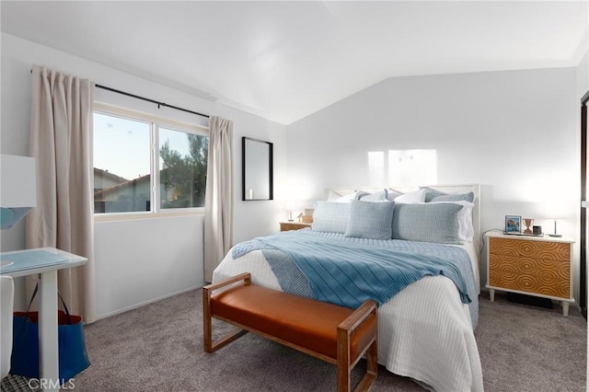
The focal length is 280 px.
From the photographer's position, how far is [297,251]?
2168mm

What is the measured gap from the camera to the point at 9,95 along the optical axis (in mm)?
2088

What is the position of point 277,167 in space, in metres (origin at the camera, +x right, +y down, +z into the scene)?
(-0.28, -0.47, 4.63)

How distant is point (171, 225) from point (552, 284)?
383 centimetres

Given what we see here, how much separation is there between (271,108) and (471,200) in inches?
111

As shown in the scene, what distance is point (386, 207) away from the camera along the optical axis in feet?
9.31

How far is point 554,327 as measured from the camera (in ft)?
7.64

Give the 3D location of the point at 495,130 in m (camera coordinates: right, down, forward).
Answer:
(2.28, -0.75, 3.21)

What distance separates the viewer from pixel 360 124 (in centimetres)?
406

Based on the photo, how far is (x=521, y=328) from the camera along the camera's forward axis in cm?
231

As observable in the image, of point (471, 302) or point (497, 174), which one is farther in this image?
point (497, 174)

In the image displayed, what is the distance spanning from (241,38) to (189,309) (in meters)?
2.61

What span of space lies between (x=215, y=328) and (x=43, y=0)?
2.64 m

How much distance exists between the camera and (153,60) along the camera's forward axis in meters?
2.62

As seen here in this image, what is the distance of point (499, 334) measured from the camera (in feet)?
7.25

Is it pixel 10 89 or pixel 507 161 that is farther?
pixel 507 161

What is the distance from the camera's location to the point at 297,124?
469 centimetres

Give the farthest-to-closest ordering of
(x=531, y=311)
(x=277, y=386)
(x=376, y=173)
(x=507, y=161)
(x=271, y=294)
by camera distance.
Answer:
(x=376, y=173) → (x=507, y=161) → (x=531, y=311) → (x=271, y=294) → (x=277, y=386)

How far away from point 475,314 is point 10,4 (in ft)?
12.9

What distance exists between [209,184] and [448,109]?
3.06 meters

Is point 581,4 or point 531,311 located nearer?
point 581,4

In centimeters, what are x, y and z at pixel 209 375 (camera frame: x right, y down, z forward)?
(-52, 111, 174)

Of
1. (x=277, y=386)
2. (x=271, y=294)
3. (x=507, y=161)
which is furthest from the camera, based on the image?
(x=507, y=161)
